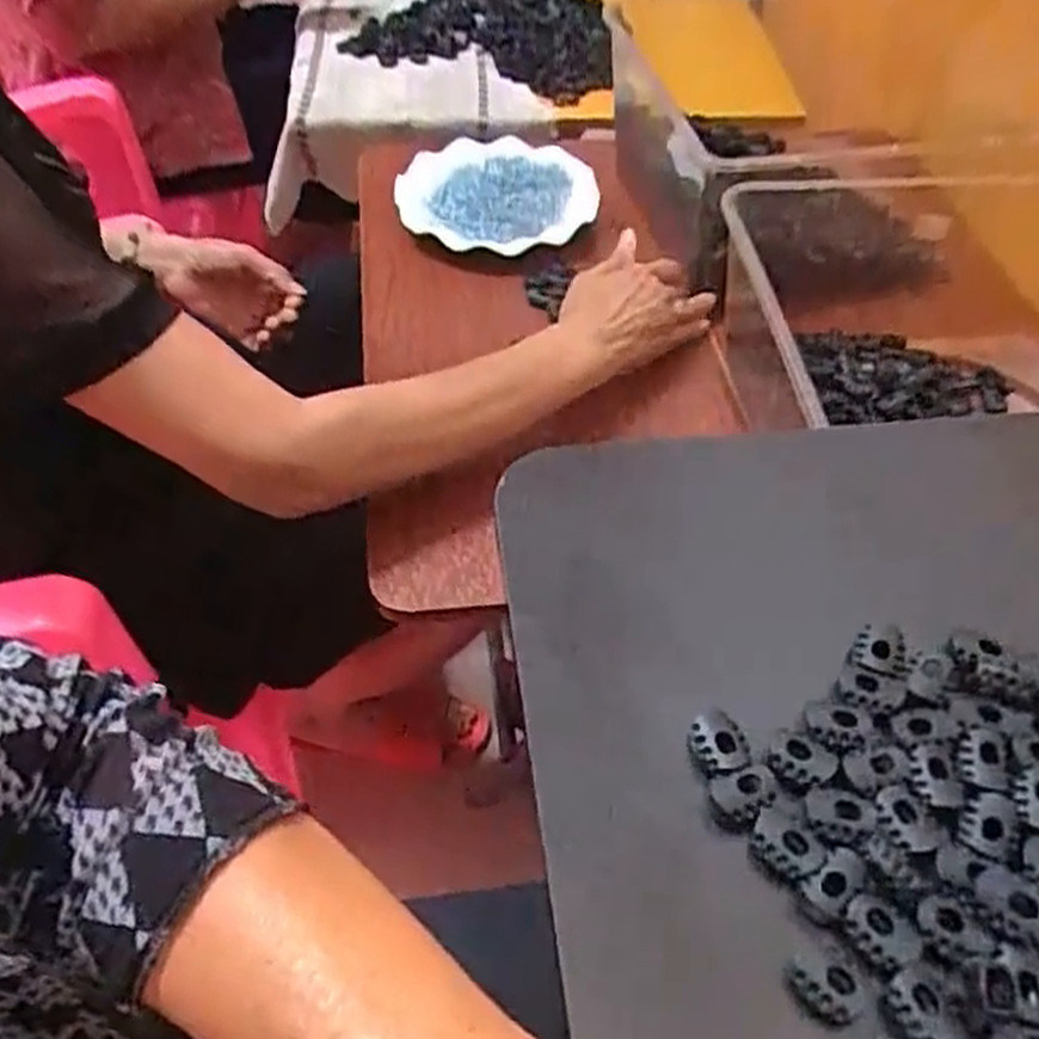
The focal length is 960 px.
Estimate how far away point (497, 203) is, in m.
0.873
